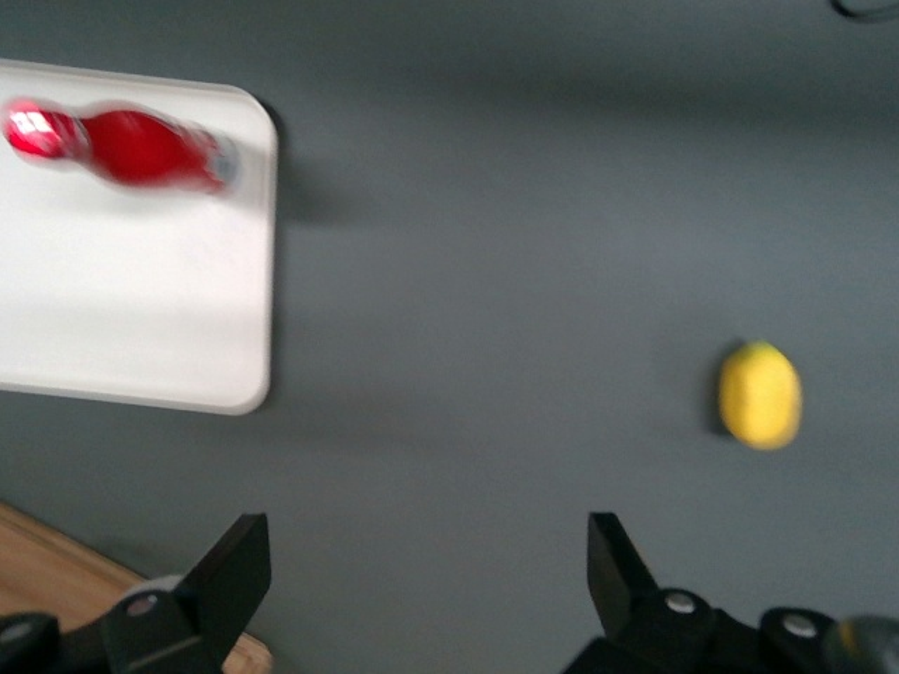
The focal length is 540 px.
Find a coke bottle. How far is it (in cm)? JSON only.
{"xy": [131, 145], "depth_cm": 30.9}
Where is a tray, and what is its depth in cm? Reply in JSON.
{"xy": [128, 311], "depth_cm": 45.8}
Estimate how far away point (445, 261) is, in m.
0.451
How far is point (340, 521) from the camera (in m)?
0.501
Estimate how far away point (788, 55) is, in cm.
41.8
